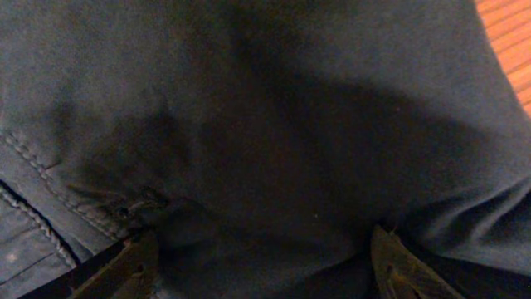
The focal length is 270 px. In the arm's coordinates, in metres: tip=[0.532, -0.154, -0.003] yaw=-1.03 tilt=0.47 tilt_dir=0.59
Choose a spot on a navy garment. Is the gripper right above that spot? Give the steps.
Navy garment: pixel (316, 120)
Going straight down, the gripper lands at: (262, 245)
Error right in the image ≈ 0.019 m
Error up in the image ≈ 0.045 m
Image right, in the arm's axes = (cos(yaw), sin(yaw)) = (cos(-1.03), sin(-1.03)) = (0.515, -0.857)
Image up, in the arm's axes = (-sin(yaw), cos(yaw)) = (0.857, 0.515)
Move = error right · image right + error up · image up = 0.019 · (0.515, -0.857) + 0.045 · (0.857, 0.515) = (0.048, 0.007) m
Target = tip + move = (0.532, -0.154) + (0.048, 0.007) = (0.580, -0.147) m
Distance to move = √(0.048² + 0.007²) = 0.049 m
Lined up (within 0.02 m)? 0.049 ≥ 0.02, so no
